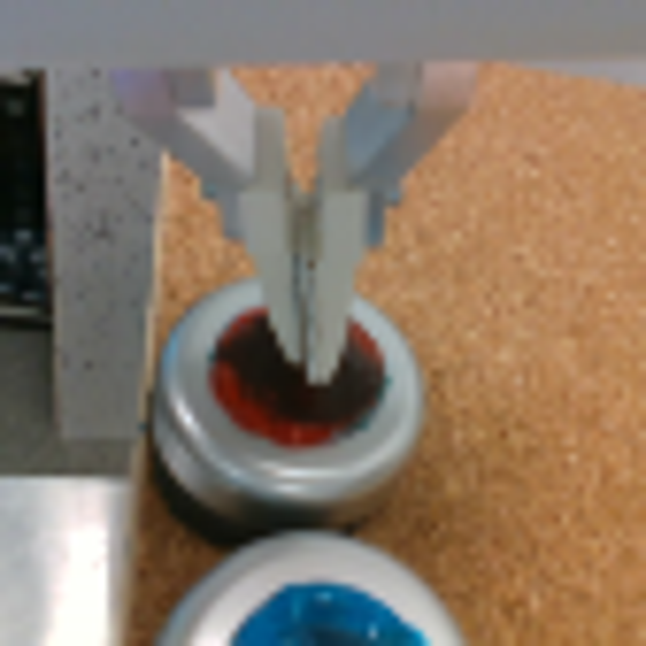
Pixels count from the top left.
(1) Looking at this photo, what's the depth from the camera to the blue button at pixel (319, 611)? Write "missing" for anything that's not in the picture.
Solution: The camera's distance to the blue button at pixel (319, 611) comes out to 15.9 cm.
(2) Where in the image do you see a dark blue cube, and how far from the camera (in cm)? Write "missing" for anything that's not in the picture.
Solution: missing
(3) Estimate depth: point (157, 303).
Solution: Relative to the camera, point (157, 303) sits at a depth of 25.5 cm.
